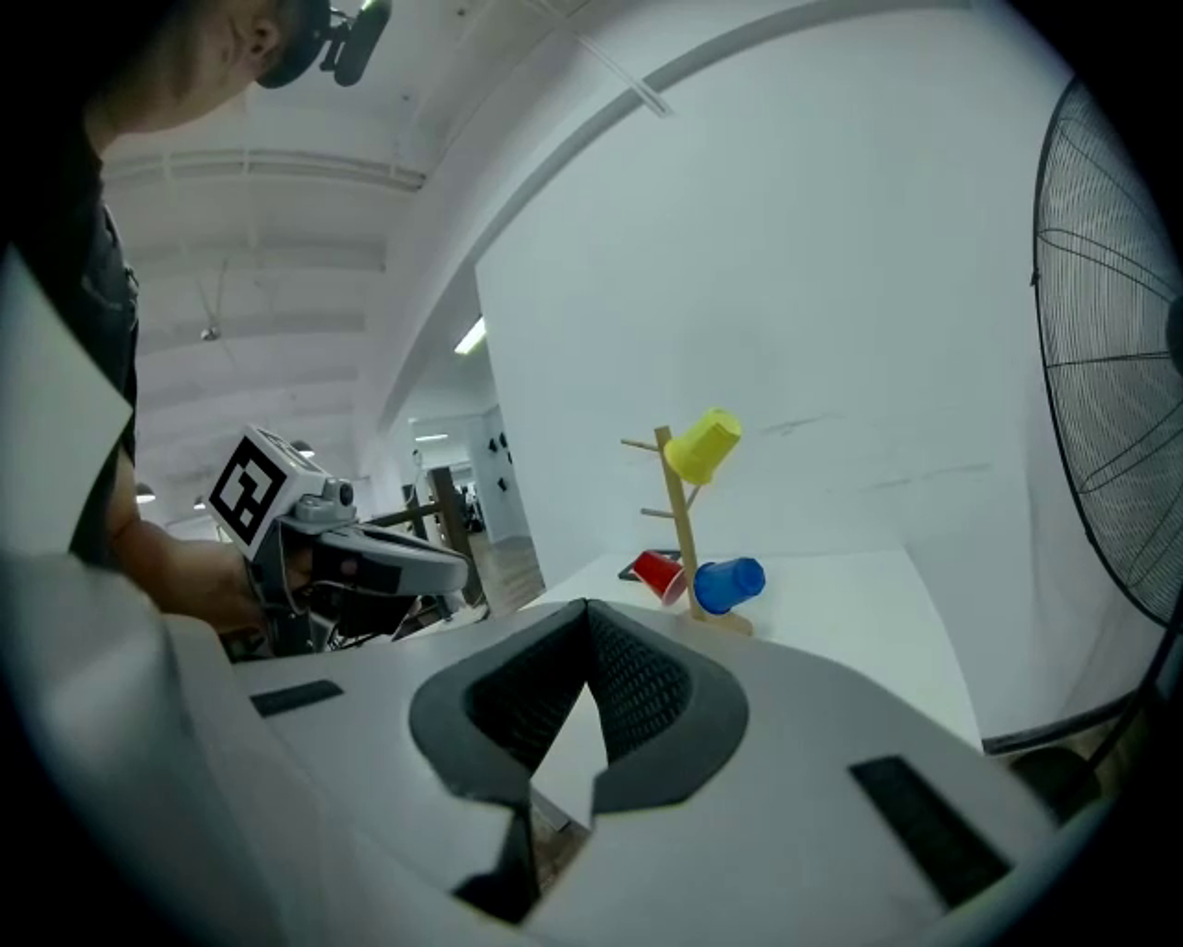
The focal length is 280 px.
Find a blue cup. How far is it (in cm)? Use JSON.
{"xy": [725, 587], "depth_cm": 31.2}
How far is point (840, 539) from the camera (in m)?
0.460
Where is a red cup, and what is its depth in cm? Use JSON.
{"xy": [655, 570], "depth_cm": 41.1}
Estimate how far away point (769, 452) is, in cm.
53.9
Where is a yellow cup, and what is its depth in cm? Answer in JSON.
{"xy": [695, 455], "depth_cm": 30.9}
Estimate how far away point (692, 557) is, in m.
0.373
